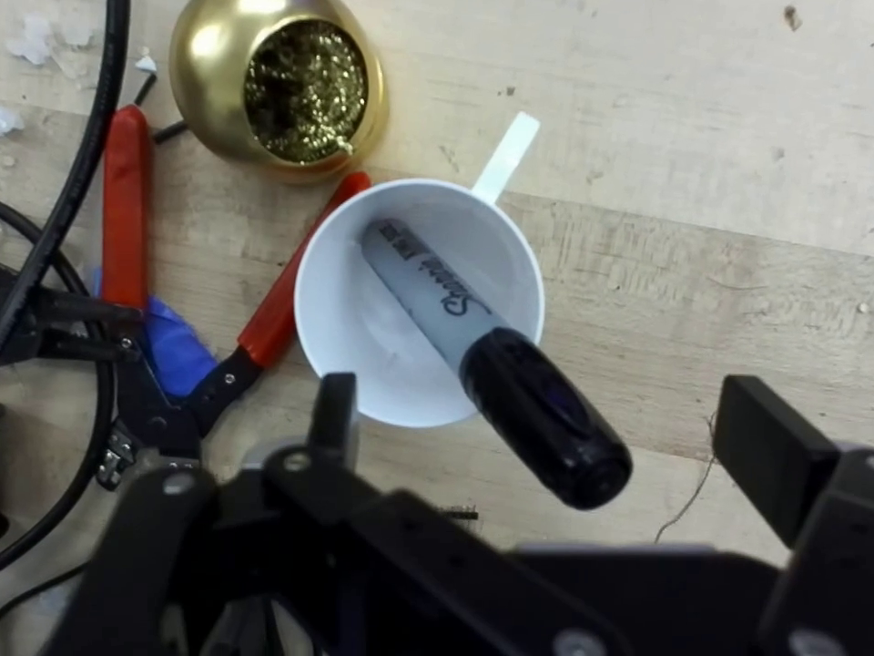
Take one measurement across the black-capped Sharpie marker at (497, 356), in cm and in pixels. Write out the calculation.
Actual span ≈ 2.1 cm
Edges: (462, 387), (522, 335)
Apparent span = sqrt((522 - 462)^2 + (387 - 335)^2) = 79 px
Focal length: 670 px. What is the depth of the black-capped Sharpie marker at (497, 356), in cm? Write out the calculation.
Depth = focal length * actual span / apparent span = 670 * 2.1 / 79 = 17.8 cm
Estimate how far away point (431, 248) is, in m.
0.243
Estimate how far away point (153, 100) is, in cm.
27.5
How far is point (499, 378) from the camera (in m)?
0.164
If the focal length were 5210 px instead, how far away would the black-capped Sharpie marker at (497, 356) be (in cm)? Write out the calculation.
Depth = focal length * actual span / apparent span = 5210 * 2.1 / 79 = 138.5 cm
